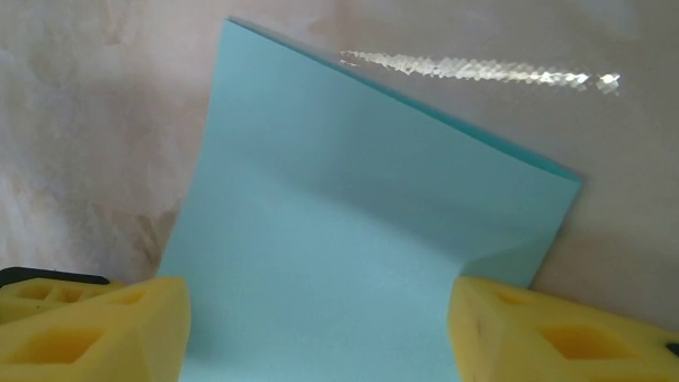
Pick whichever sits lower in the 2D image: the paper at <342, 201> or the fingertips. the fingertips
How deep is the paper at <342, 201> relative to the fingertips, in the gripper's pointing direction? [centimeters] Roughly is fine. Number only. 2
